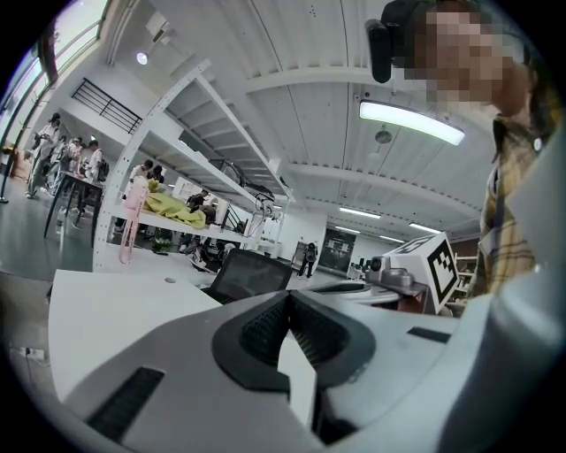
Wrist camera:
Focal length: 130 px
How much more depth does the spot at (351, 249) have than the spot at (278, 275) in cm? Tell me briefly.

414 cm more distance.

How much more depth does the spot at (378, 179) have than the spot at (348, 127) in cm? Tell me briefly.

75 cm more distance.

How much more depth does the spot at (357, 212) have than the spot at (240, 203) in cm? Tell me briefly.

182 cm more distance.

If I'm looking through this camera, how far away is the spot at (309, 197) in cm? Answer in a sentence.

I'd estimate 465 cm.

Distance of the spot at (357, 212) relative to the spot at (309, 197) in cm? Tell me briefly.

approx 174 cm

